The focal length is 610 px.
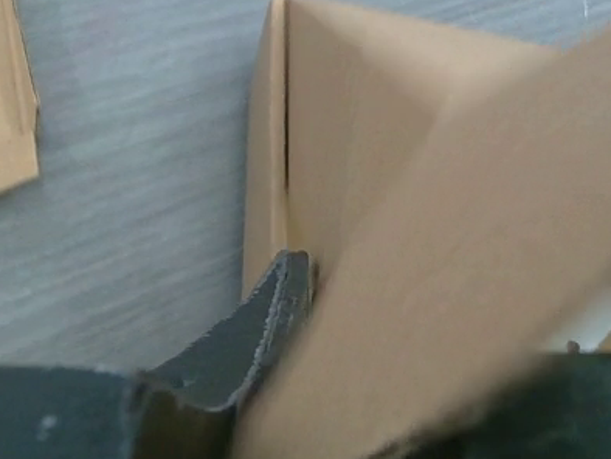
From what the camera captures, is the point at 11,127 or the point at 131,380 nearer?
the point at 131,380

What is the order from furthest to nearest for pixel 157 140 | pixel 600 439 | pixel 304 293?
pixel 157 140
pixel 304 293
pixel 600 439

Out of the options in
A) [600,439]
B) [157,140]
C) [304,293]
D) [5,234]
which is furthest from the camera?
[157,140]

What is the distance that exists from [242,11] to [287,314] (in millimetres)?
229

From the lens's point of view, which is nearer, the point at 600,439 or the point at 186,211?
the point at 600,439

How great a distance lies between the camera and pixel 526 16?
0.346 meters

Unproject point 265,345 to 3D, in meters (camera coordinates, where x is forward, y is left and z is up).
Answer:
(0.090, 0.006, -0.017)

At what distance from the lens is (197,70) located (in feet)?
0.922

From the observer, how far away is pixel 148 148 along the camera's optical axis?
264mm

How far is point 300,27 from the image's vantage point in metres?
0.228

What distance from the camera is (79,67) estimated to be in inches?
10.53

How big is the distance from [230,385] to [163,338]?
176mm

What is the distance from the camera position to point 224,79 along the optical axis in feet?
0.929

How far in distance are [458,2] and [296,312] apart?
0.284 meters

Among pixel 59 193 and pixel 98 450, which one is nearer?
pixel 98 450

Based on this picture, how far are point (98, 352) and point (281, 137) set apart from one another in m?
0.107

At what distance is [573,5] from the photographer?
35.9 cm

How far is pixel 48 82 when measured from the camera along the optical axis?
262 mm

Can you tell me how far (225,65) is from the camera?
0.286m

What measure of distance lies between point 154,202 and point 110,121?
0.041m

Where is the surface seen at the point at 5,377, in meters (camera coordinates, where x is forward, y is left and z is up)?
(0.036, 0.017, -0.008)

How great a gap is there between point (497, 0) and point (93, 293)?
270 mm

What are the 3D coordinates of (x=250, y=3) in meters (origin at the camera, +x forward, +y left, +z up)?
(0.299, 0.027, 0.113)
